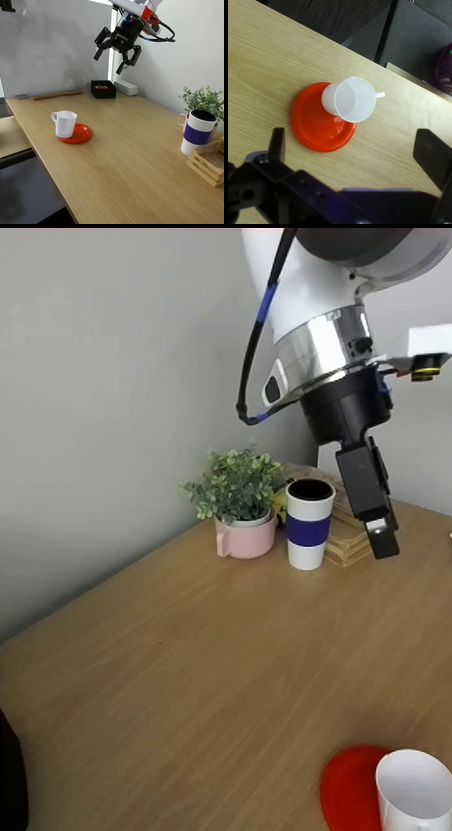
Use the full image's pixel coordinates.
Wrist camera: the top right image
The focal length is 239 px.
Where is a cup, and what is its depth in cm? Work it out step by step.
Pixel: (350, 98)
Opposite edges: (337, 116), (363, 79)
Apparent size = sqrt((363 - 337)^2 + (116 - 79)^2) = 45 px
True size: about 7.6 cm
Distance = focal length * true size / apparent size = 239 * 7.6 / 45 = 40.4 cm
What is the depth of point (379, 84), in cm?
52.4
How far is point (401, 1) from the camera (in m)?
0.777
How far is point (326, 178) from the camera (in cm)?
45.7
